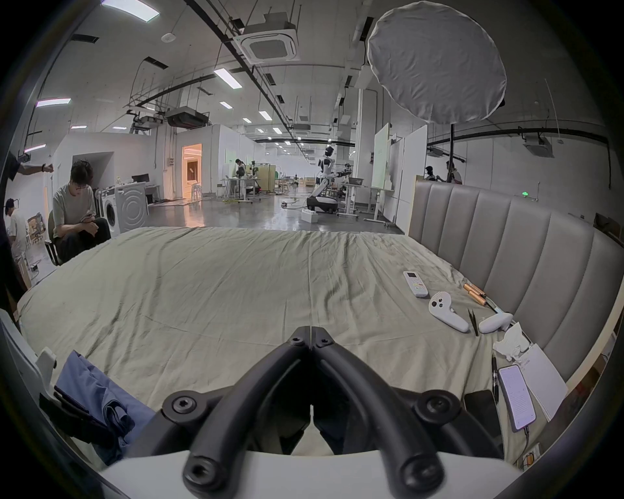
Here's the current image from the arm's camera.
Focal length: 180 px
Is distance camera to the spot at pixel [424, 162] smaller than 17 ft? Reply YES or NO.

YES

For this image, determine the depth of the spot at pixel [380, 103].

15 ft from the camera.

Distance of the spot at pixel [372, 361] from the lens?

That's 1 ft.

The spot at pixel [290, 320] closer than 0.6 ft to the lens? Reply YES or NO.

NO

